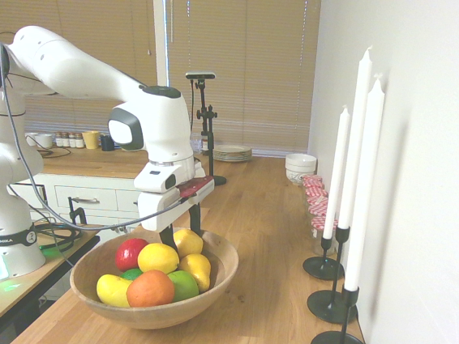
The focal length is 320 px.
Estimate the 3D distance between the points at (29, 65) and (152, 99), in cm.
34.8
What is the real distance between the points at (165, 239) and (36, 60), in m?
0.46
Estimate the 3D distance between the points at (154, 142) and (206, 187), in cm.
18.7
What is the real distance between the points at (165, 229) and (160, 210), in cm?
5.3
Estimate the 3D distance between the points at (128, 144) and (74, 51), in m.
0.27
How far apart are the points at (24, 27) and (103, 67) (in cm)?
18.2
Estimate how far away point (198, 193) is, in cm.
71.1
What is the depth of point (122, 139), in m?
0.61
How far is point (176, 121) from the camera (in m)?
0.57
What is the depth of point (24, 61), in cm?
68.6
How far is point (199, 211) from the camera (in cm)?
73.7
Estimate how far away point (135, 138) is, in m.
0.60
